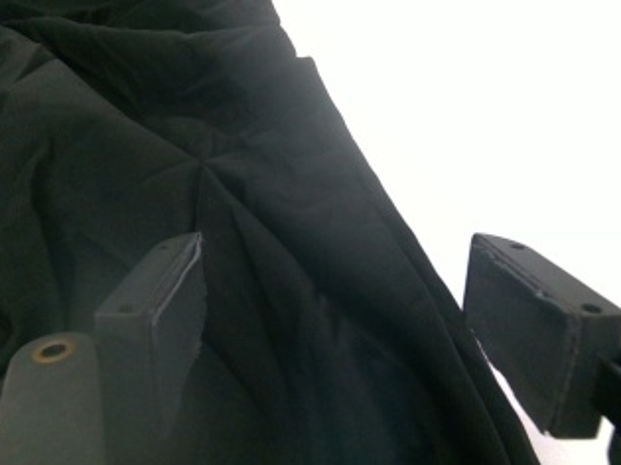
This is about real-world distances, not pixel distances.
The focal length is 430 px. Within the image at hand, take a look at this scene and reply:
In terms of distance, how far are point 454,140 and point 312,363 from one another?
12.5cm

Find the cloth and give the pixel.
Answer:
(125, 146)

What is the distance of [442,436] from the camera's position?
0.422ft

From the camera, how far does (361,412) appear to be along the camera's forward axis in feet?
0.45

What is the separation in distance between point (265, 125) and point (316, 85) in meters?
0.03

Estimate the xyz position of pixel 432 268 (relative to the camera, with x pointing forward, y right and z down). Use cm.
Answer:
(16.8, 4.7, 1.4)

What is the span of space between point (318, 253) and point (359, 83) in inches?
4.24

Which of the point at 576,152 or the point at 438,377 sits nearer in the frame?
the point at 438,377

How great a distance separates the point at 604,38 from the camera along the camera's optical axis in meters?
0.24

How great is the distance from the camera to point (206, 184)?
0.648ft

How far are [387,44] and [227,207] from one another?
0.464 feet

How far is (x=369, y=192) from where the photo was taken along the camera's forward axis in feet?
0.63

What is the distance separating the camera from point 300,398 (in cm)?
14.9

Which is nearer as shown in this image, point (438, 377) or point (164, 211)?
point (438, 377)

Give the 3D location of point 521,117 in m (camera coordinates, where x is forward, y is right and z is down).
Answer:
(0.213, 0.103, -0.057)

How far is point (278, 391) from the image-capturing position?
0.499ft

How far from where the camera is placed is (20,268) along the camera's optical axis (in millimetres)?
178
